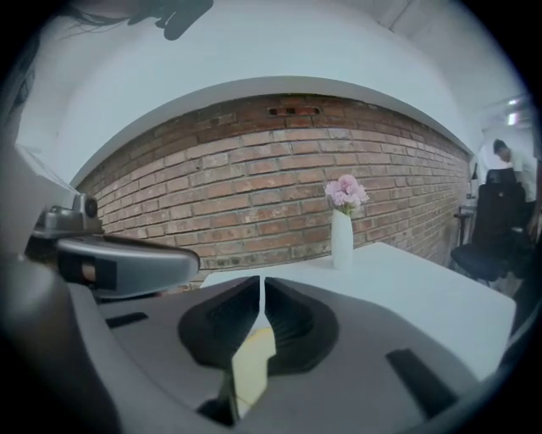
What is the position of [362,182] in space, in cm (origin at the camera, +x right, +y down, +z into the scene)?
(40.8, -14.5, 47.2)

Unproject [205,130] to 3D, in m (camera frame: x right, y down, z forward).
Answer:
(-0.255, -0.348, 0.429)

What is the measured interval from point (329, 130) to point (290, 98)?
0.213 meters

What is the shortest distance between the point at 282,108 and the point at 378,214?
2.064 feet

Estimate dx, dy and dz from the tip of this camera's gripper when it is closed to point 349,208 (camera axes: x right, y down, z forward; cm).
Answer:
(23.9, -7.6, 22.6)

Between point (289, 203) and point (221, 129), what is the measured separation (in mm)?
399

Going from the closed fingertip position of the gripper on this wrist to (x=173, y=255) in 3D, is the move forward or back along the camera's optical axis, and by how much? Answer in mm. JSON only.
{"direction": "back", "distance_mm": 29}

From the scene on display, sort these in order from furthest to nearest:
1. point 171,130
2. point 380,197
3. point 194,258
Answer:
point 380,197
point 171,130
point 194,258

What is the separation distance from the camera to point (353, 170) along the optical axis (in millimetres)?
466

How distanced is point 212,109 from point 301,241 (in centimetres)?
65.5

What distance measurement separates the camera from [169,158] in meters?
0.436

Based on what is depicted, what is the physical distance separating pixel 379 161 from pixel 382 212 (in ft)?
0.793

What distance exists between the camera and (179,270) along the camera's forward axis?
0.079m

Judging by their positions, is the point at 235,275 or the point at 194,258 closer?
the point at 194,258

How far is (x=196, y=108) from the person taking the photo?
0.373 meters

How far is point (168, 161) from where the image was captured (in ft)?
1.433

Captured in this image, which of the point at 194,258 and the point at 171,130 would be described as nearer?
the point at 194,258

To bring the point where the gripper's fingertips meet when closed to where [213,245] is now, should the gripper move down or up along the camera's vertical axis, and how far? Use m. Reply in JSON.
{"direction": "down", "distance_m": 0.064}

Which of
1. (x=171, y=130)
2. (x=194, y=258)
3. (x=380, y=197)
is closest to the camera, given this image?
(x=194, y=258)

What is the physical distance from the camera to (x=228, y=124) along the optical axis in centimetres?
43.0

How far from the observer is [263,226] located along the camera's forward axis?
48.0cm

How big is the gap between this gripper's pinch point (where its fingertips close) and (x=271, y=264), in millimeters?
416

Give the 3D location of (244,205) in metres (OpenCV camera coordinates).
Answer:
(-0.091, -0.040, 0.469)

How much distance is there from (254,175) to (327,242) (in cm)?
39.4

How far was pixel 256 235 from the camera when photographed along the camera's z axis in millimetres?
483

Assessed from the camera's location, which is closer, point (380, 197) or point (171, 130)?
point (171, 130)

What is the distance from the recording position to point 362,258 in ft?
1.324
